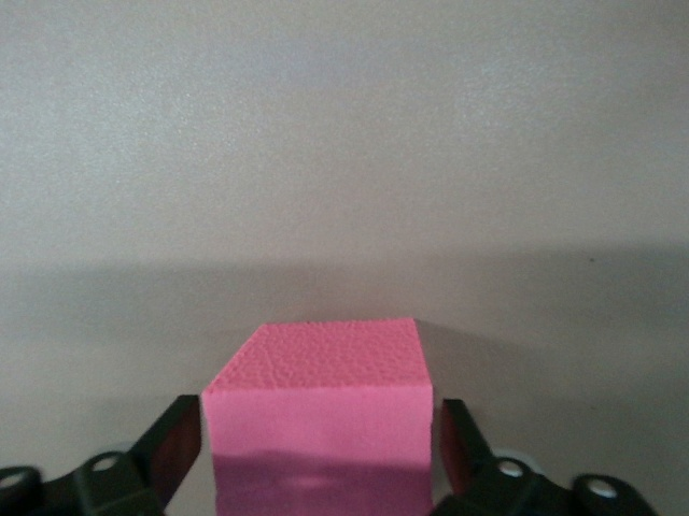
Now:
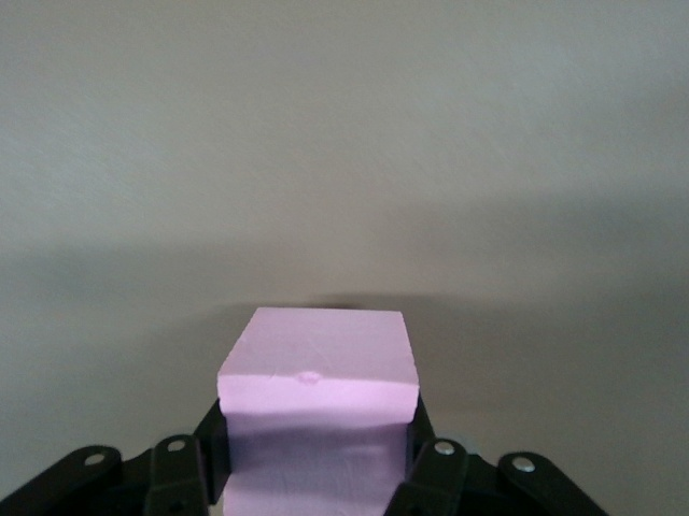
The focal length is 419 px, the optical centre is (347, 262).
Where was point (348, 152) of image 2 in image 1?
out of view
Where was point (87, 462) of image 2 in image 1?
on the gripper
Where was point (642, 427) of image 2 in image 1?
out of view
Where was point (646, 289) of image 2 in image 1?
out of view
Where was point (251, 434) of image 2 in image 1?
moved
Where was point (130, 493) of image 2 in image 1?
on the gripper
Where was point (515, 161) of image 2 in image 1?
out of view
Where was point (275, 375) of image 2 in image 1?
moved
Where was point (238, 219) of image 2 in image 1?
out of view
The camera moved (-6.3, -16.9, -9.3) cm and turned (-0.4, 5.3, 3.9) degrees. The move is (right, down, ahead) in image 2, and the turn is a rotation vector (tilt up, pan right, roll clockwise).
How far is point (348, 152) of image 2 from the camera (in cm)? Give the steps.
In image 1: out of view, so can't triangulate
Depth by eye ≈ 21.2 cm
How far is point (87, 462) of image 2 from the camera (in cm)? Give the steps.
In image 1: it moves with the camera, so can't triangulate
Depth by eye ≈ 10.4 cm
